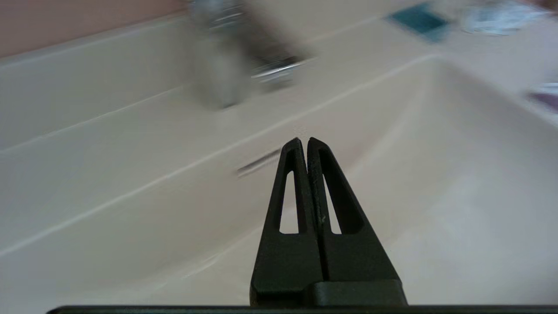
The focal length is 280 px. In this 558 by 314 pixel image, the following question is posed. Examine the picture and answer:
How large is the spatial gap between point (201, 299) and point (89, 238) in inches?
5.42

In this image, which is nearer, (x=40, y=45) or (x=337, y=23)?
(x=40, y=45)

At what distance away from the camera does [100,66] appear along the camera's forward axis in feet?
0.977

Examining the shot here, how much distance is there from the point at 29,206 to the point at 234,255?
21.7 cm

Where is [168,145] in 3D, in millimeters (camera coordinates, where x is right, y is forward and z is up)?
(-121, 309, 17)

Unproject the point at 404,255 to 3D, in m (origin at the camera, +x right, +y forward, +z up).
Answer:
(0.143, 0.324, -0.109)

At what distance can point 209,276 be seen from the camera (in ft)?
1.115

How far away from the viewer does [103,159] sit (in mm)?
302

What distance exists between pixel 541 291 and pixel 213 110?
0.397 meters

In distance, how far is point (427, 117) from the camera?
1.308 ft

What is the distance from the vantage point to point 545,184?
1.063ft

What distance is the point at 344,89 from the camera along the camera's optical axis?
342mm

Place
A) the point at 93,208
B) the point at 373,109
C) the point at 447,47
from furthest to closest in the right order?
the point at 447,47, the point at 373,109, the point at 93,208

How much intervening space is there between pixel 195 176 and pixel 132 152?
7.4 cm

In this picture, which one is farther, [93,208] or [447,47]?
[447,47]

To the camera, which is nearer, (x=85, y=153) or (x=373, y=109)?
(x=85, y=153)

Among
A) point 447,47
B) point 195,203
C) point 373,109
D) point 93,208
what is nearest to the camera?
point 93,208

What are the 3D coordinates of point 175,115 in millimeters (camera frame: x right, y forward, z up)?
(-124, 336, 54)

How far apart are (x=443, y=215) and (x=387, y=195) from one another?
0.219 feet

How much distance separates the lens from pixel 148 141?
0.313 metres

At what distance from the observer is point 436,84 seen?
387 millimetres

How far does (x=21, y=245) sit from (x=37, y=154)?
11.1 cm

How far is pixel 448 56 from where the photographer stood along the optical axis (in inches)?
14.87
